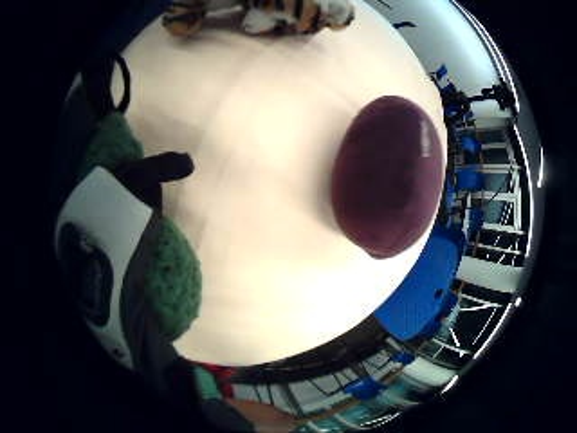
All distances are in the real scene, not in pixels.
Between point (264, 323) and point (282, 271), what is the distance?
0.071 m

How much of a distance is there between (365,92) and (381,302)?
32.5 cm

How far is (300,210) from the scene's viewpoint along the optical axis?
0.363ft

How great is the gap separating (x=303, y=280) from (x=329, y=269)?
2.9cm

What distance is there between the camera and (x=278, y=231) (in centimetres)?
10.7

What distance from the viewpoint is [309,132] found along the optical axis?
0.101 meters

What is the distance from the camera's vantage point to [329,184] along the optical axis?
11.6 centimetres

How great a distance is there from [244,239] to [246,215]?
0.019 m

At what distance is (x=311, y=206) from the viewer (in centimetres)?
11.3

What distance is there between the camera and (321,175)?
11.2 cm

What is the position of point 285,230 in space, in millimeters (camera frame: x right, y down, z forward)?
(-6, 18, 109)

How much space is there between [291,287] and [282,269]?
25mm

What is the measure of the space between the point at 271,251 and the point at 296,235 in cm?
2.5

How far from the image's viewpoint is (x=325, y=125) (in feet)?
0.343

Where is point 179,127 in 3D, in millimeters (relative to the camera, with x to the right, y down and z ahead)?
(-83, -60, 70)

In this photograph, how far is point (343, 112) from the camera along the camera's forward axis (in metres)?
0.109

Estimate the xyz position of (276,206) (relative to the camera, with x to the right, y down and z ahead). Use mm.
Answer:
(-12, -1, 103)

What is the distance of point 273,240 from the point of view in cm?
10.7
